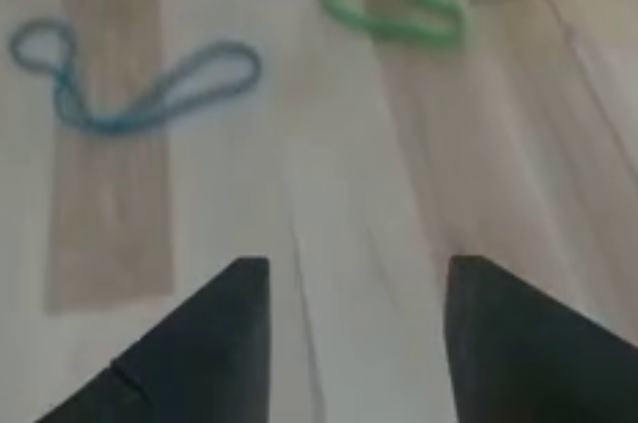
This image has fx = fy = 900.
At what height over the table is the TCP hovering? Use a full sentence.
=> The fingertips are 6.5 in off the table.
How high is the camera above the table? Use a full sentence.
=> The camera is 10.3 in above the table.
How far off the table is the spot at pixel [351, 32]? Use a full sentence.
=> Measured up from the table, the spot at pixel [351, 32] is at 0.0 in.
